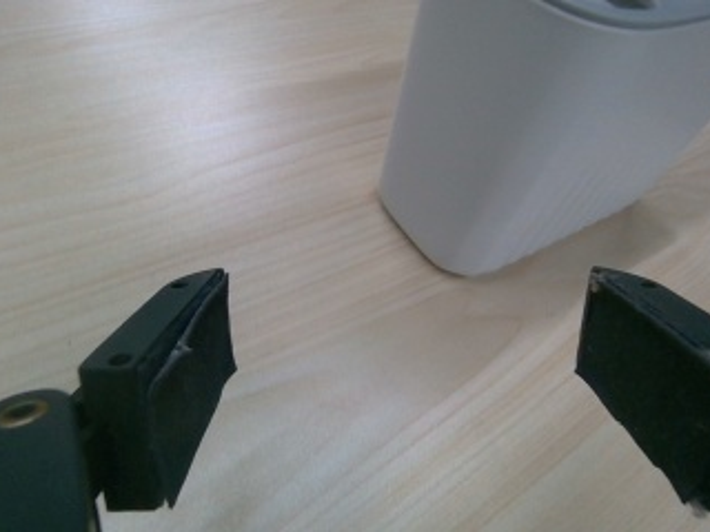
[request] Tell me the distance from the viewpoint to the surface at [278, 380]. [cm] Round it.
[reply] 16 centimetres
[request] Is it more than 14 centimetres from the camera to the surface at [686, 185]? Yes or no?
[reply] yes
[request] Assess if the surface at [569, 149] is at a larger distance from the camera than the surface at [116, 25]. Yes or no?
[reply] no
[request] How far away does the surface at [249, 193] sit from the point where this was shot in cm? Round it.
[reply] 21 centimetres
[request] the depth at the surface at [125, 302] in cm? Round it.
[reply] 17 centimetres
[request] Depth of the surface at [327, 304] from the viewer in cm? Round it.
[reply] 19 centimetres
